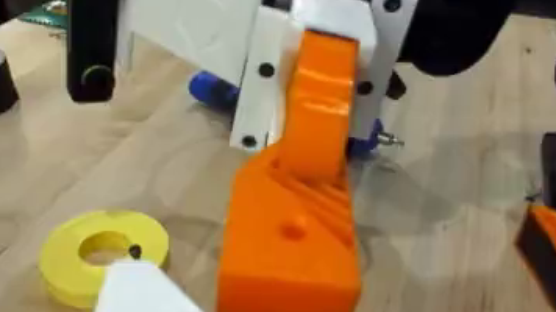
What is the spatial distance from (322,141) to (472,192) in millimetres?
352

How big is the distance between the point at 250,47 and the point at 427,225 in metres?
0.255

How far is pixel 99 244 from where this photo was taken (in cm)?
41.2

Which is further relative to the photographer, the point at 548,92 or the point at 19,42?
the point at 19,42

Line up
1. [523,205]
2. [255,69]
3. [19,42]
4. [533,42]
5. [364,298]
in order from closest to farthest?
[255,69]
[364,298]
[523,205]
[19,42]
[533,42]

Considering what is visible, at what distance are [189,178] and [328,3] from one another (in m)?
0.294

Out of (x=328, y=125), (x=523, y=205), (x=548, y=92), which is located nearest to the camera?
(x=328, y=125)

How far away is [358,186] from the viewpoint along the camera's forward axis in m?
0.501

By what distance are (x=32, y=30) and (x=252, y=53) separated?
622mm

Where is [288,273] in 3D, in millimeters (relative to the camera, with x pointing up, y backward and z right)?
(-32, -154, 3)

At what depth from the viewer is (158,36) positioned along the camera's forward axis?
0.322 metres

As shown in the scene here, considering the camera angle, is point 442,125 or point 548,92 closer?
point 442,125

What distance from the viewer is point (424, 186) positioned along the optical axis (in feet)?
1.659

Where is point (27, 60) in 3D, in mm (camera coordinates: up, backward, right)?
(118, -698, -309)

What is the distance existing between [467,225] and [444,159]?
0.099 meters

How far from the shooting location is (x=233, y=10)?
28.7 cm

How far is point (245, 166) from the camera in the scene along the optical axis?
19.1 cm

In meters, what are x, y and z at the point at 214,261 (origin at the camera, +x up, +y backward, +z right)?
(-0.077, -0.411, -0.046)

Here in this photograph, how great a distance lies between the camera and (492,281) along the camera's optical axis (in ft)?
1.339

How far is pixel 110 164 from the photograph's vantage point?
1.682ft

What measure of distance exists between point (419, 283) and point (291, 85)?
24.7 cm

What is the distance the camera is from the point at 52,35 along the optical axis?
0.769 metres

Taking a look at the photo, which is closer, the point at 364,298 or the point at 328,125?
the point at 328,125
